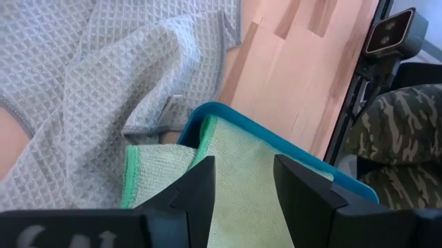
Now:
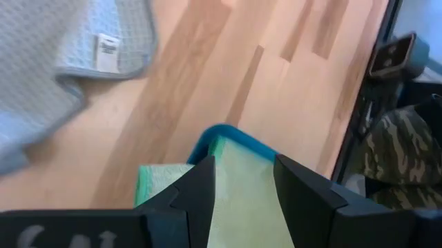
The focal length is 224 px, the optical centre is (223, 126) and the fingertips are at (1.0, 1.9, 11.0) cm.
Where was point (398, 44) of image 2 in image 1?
[397, 19]
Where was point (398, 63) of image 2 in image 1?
[395, 40]
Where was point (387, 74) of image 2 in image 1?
[383, 53]
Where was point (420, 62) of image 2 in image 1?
[418, 40]
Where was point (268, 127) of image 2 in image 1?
[263, 107]
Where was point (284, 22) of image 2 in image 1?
out of view
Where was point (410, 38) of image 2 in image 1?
[409, 14]
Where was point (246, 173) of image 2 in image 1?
[239, 152]
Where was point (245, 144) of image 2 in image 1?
[238, 123]
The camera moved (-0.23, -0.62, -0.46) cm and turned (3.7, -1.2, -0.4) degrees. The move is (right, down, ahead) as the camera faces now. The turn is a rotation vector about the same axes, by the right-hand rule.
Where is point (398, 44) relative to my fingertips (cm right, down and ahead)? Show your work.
In image 1: (397, 19)
Lens distortion: small
With the camera's turn undone = (397, 19) rotated by (-3.7, 1.2, 0.4) degrees = (400, 36)
Shift in y = 36 - 44 = -8 px, too small to triangulate
Depth by eye ~ 25.1 cm
Right of the camera ~ 19.9 cm
Down from the camera ~ -9.3 cm
From the fingertips = (right, down, depth) - fingertips = (19.9, -9.3, 25.1) - (1.0, 1.9, 11.0) = (18.9, -11.2, 14.1) cm
If I closed now, would that point be between the fingertips? no
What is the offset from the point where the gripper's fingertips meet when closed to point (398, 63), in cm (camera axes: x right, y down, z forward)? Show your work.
In image 1: (395, 40)
Lens distortion: small
With the camera's turn undone = (395, 40) rotated by (-3.7, 1.2, 0.4) degrees = (399, 56)
Shift in y = 56 - 63 = -7 px, too small to triangulate
Depth by eye ~ 24.1 cm
Right of the camera ~ 19.1 cm
Down from the camera ~ -6.9 cm
From the fingertips = (right, down, depth) - fingertips = (19.1, -6.9, 24.1) - (1.0, 1.9, 11.0) = (18.1, -8.8, 13.1) cm
If I closed now, would that point be between the fingertips? no
